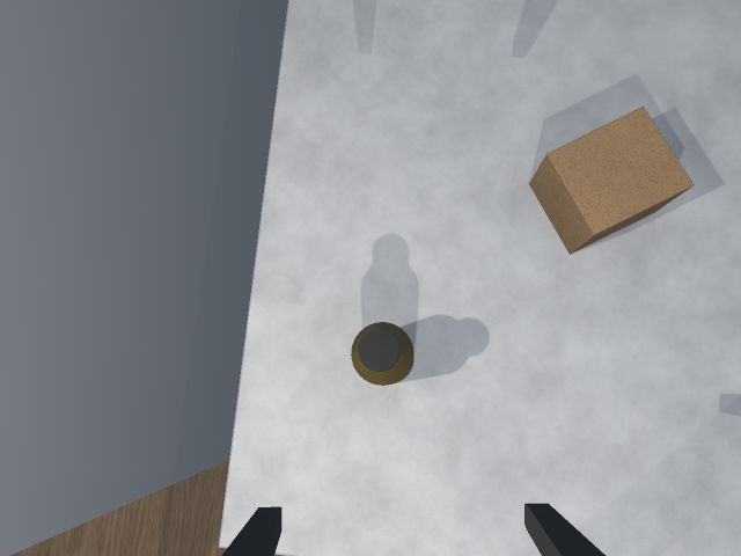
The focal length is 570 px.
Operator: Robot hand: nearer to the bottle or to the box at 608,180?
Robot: It's the bottle that's closer.
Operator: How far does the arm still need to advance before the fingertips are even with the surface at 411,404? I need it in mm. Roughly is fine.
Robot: About 388 millimeters.
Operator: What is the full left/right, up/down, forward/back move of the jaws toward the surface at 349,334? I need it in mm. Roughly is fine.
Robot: You'd move 28 millimeters to the left, 2 millimeters up and 407 millimeters forward.
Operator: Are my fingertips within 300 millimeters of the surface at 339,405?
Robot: no
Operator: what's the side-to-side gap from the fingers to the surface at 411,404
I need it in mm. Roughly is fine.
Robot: 33 millimeters to the right, roughly.
